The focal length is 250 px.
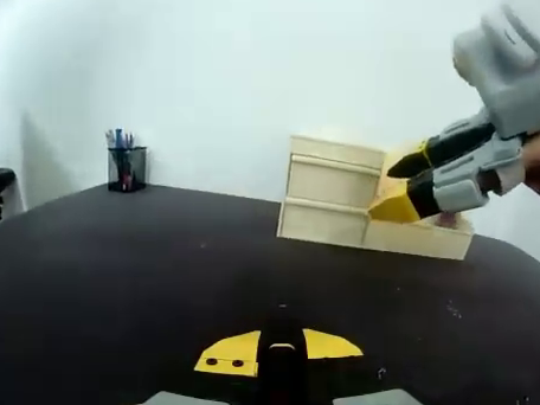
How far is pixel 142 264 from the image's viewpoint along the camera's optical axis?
0.772 feet

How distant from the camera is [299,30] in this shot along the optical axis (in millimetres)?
472

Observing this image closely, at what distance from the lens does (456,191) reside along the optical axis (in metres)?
0.120

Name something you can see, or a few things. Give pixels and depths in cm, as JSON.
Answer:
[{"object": "black table", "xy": [69, 291], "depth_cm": 16.1}, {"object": "small wooden drawer chest", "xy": [329, 185], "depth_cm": 34.4}]

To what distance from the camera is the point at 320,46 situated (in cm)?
47.9

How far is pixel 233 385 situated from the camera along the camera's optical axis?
6.0 centimetres

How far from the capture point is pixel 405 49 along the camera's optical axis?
17.86 inches

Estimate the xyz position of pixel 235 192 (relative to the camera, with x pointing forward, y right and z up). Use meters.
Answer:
(0.577, -0.081, 0.024)

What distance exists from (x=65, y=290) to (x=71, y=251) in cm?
8.4

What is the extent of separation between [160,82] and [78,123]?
310mm

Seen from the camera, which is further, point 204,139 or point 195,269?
point 204,139

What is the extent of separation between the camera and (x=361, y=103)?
50.2 cm

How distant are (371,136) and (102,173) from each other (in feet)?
2.311

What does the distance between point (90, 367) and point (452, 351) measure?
279 mm

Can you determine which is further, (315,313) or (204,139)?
(204,139)

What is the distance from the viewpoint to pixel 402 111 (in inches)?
19.52

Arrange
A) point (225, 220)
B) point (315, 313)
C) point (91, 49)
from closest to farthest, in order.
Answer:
point (315, 313) → point (225, 220) → point (91, 49)

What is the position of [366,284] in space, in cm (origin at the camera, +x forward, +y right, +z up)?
(25.6, 10.9, -9.1)
